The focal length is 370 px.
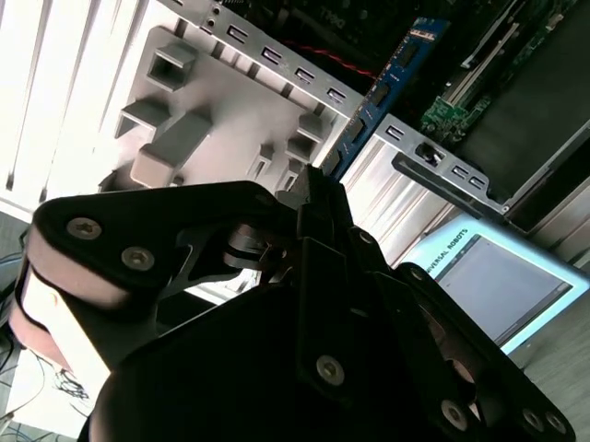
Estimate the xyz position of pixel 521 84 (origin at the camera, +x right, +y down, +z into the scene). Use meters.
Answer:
(0.216, -0.128, 0.344)

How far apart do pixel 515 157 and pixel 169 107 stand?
336 mm

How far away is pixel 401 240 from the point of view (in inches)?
18.54

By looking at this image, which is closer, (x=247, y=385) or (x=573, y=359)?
(x=247, y=385)

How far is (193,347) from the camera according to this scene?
0.07 meters

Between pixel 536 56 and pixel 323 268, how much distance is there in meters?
0.37

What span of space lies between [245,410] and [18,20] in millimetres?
449

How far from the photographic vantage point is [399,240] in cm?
47.1

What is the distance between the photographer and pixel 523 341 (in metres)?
0.54

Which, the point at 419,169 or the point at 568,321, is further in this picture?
the point at 568,321

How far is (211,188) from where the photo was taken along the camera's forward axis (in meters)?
0.11

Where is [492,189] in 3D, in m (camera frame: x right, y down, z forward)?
(0.140, -0.020, 0.256)

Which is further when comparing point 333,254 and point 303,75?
point 303,75

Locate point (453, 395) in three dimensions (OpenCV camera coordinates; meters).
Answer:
(0.032, 0.036, 0.073)

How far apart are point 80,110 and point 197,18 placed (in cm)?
26.5

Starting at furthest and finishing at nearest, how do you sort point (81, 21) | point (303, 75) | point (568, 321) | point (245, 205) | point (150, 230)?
point (568, 321) > point (81, 21) > point (303, 75) > point (245, 205) > point (150, 230)

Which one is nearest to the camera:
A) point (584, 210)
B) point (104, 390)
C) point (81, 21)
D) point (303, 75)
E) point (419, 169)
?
point (104, 390)

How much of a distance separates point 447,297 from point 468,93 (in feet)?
1.03

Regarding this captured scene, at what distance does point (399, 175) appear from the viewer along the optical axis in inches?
16.75

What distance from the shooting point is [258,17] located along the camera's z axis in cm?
33.1

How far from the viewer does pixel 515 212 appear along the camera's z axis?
25.9cm

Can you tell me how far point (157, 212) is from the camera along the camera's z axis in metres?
0.09

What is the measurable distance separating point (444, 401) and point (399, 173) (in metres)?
0.38
